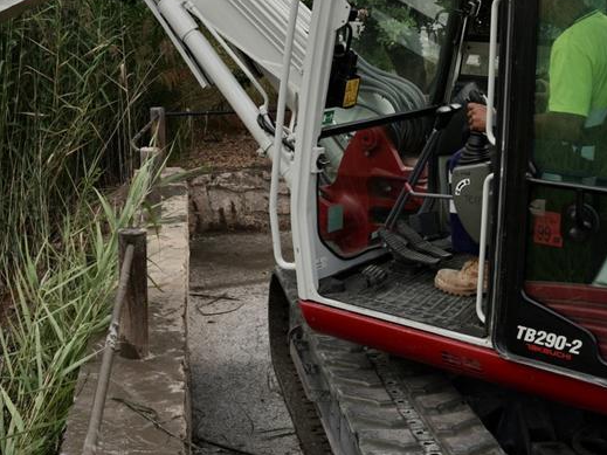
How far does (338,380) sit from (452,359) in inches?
18.0

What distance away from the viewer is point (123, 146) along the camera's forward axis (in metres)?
7.94

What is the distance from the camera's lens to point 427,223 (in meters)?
3.95

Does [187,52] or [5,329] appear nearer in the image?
[187,52]

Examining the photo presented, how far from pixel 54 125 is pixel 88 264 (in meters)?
2.25

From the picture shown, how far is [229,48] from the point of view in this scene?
4264 mm

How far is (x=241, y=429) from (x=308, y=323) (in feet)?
4.90

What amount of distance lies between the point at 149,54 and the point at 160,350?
4790 millimetres

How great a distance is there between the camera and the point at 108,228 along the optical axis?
5.61m

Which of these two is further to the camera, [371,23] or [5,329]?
[5,329]

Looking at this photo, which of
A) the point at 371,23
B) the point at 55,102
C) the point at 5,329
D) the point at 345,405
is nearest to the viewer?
the point at 345,405

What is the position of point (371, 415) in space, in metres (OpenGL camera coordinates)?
(0.20, -0.56, -3.04)

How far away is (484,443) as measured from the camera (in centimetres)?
281

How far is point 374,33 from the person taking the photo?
3.70 metres

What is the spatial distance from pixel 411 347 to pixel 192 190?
4961 millimetres

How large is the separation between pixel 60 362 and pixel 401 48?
1787 millimetres

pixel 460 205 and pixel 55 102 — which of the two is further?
pixel 55 102

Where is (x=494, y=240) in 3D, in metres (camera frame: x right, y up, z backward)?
(0.52, -0.03, -2.79)

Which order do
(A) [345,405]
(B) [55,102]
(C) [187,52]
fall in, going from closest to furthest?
(A) [345,405]
(C) [187,52]
(B) [55,102]

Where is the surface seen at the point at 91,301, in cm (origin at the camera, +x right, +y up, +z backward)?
(-93, -32, -437)

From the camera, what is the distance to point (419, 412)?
306 centimetres

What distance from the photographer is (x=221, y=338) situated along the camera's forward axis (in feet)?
18.9

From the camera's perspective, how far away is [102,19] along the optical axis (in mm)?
7383
